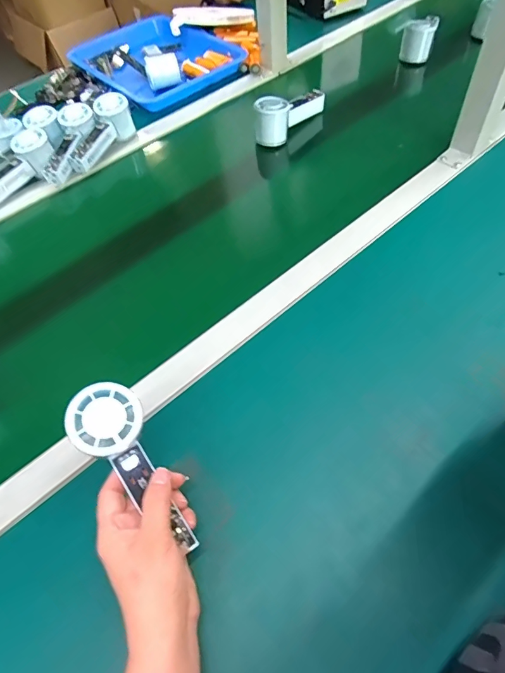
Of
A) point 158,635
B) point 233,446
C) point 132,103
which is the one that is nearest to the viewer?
point 158,635

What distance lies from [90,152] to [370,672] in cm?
76.4

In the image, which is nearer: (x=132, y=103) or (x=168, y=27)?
(x=132, y=103)

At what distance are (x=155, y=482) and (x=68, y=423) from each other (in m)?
0.08

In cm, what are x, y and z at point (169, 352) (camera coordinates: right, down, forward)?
(-25.4, 5.0, 129.3)

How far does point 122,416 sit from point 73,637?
251mm

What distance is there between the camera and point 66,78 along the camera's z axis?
866mm

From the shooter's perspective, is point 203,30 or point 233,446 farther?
point 203,30

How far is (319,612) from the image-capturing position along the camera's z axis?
0.33 metres

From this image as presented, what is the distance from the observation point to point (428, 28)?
774 mm

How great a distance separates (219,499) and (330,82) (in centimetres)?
105.0

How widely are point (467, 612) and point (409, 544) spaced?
6.0 centimetres

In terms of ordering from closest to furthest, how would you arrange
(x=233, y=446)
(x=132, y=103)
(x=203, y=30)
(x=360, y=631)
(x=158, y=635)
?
(x=158, y=635) → (x=360, y=631) → (x=233, y=446) → (x=132, y=103) → (x=203, y=30)

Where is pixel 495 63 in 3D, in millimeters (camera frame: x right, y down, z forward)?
(301, -339, 522)

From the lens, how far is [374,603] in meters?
0.34

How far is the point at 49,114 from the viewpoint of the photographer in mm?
699

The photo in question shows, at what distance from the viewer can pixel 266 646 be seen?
12.68 inches

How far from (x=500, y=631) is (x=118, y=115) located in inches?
32.06

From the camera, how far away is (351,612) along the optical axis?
0.33 meters

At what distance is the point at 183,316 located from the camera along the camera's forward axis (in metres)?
1.29

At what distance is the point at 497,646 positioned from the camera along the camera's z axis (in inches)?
9.63

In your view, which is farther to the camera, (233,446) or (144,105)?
(144,105)

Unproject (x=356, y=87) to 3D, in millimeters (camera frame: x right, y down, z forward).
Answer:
(265, -635, 1072)
